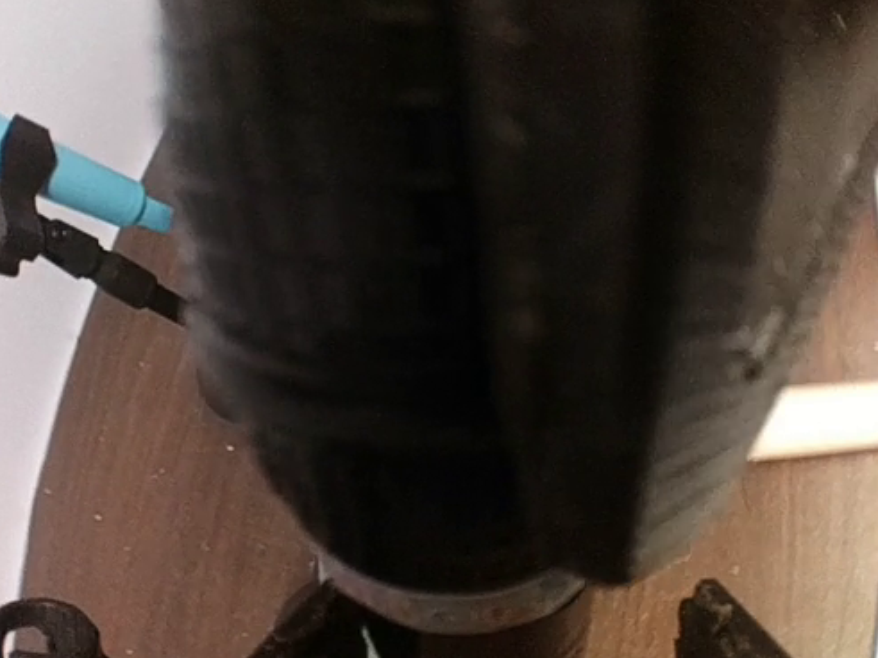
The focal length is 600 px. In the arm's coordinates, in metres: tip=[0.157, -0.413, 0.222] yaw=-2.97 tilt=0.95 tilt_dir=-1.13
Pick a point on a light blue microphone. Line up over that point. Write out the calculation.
Light blue microphone: pixel (108, 197)
Where the gripper would land: (667, 592)
Gap right in the picture ≈ -0.277 m
Gap up in the picture ≈ 0.195 m
Picture right, in the arm's axes = (cos(yaw), sin(yaw)) = (cos(-2.97), sin(-2.97)) = (-0.985, -0.171)
Picture up, in the arm's axes = (-sin(yaw), cos(yaw)) = (0.171, -0.985)
Move = gap right × picture right + gap up × picture up = -0.277 × (-0.985, -0.171) + 0.195 × (0.171, -0.985) = (0.306, -0.145) m
Target = tip + move = (0.157, -0.413) + (0.306, -0.145) = (0.463, -0.558) m
Distance to move = √(0.306² + (-0.145)²) = 0.339 m
Lined up already (within 0.02 m)? 0.339 ≥ 0.02, so no
